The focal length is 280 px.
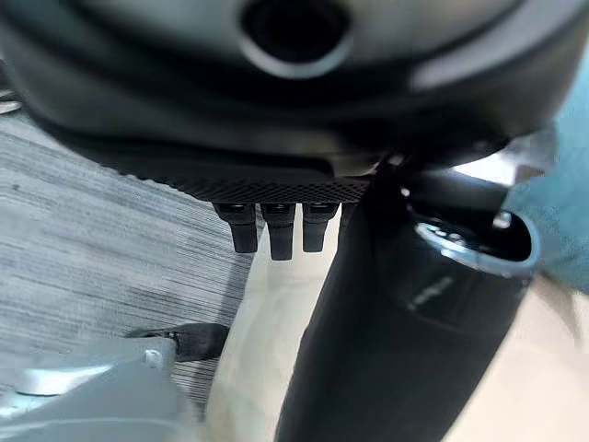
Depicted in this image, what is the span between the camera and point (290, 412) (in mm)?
97

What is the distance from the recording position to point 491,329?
0.197 ft

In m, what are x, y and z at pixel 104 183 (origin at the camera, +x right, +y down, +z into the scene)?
(-0.431, -0.102, 0.591)

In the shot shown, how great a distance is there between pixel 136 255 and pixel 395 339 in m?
0.657

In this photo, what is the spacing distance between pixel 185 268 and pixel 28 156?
376mm

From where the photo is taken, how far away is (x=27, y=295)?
1.708 feet

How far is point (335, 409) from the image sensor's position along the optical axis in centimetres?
7.9

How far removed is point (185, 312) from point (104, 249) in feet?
0.689

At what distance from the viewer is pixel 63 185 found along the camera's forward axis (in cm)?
56.5

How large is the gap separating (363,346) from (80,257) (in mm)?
679

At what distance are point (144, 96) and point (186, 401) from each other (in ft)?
0.945

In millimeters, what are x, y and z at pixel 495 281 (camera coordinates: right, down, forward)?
(36, 10, 54)

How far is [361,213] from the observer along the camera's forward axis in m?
0.069

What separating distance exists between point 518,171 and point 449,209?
0.018 metres

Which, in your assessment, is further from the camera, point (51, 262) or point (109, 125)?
point (51, 262)

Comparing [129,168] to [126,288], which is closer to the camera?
[129,168]

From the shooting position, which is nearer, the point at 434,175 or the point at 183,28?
the point at 183,28

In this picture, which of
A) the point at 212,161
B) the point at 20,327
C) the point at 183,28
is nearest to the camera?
the point at 183,28

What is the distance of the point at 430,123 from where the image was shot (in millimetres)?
51

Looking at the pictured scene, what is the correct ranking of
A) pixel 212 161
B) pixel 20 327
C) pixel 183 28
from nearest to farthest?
pixel 183 28 → pixel 212 161 → pixel 20 327

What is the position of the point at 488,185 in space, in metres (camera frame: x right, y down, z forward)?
(0.038, -0.010, 0.059)

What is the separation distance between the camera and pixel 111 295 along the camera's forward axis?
1.867 ft

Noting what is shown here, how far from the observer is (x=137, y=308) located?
1.914 ft
